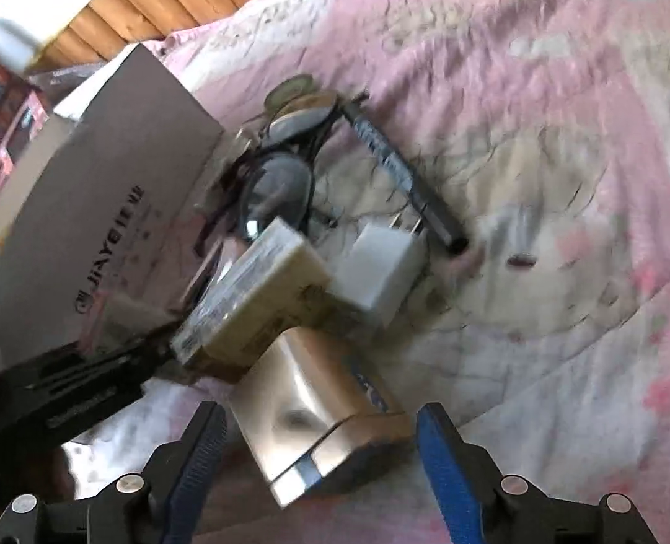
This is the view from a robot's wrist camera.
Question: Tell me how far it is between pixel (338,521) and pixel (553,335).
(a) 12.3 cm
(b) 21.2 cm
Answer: a

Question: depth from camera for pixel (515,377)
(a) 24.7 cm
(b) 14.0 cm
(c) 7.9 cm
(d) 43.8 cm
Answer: b

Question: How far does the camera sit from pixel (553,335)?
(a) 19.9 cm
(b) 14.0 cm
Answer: b

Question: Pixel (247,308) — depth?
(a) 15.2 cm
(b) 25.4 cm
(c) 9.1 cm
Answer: a

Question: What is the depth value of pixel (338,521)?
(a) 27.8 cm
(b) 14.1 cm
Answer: b

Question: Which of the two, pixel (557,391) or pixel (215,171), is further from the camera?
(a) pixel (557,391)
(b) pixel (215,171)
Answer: b

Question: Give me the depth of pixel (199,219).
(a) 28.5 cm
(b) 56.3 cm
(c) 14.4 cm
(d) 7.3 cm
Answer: a

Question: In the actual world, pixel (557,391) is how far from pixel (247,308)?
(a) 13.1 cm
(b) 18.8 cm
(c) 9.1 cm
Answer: a

